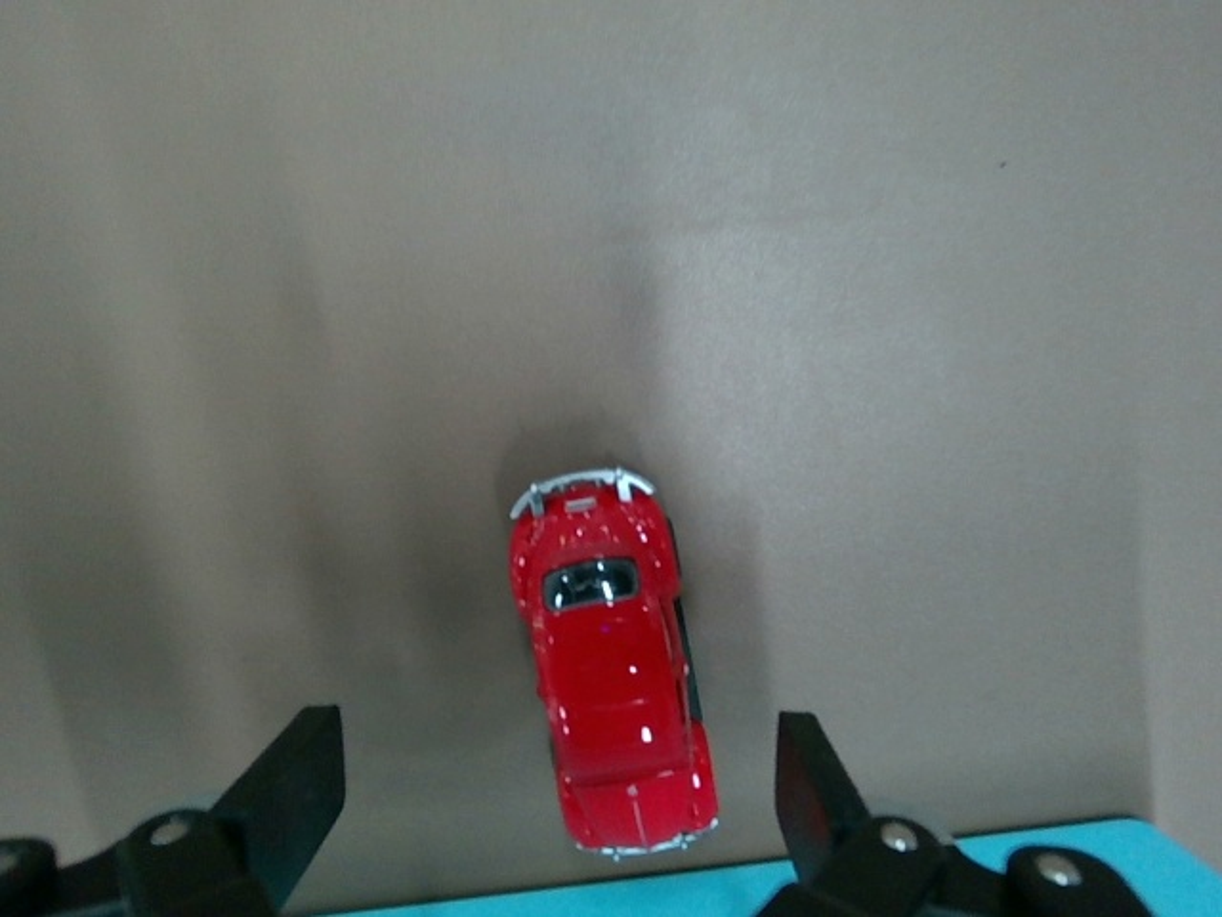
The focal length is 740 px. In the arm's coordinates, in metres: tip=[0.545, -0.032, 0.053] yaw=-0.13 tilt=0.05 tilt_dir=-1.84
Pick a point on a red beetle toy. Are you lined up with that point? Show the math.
Red beetle toy: pixel (611, 660)
Where the gripper would land: (572, 683)
Offset right in the image ≈ 0.010 m
Offset up in the image ≈ 0.006 m
Image right, in the arm's axes = (cos(yaw), sin(yaw)) = (cos(-0.13), sin(-0.13)) = (0.992, -0.130)
Image up, in the arm's axes = (-sin(yaw), cos(yaw)) = (0.130, 0.992)
Move = offset right * image right + offset up * image up = 0.010 * (0.992, -0.130) + 0.006 * (0.130, 0.992) = (0.011, 0.005) m
Target = tip + move = (0.545, -0.032) + (0.011, 0.005) = (0.556, -0.027) m
Length of the move = sqrt(0.011^2 + 0.005^2) = 0.012 m
Lined up (within 0.02 m)? 0.012 < 0.02, so yes
